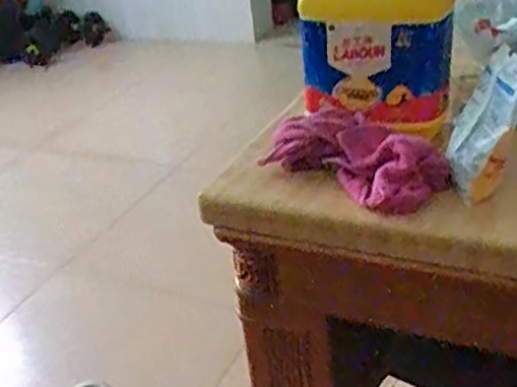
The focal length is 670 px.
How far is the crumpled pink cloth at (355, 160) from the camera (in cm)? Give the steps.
Endpoints: (279, 126), (449, 189)
Real size ~ 24.0 cm
Size in the image = sqrt((449 - 279)**2 + (189 - 126)**2) = 181 px
Depth = focal length * real size / size in the image = 670 * 24.0 / 181 = 88.8 cm
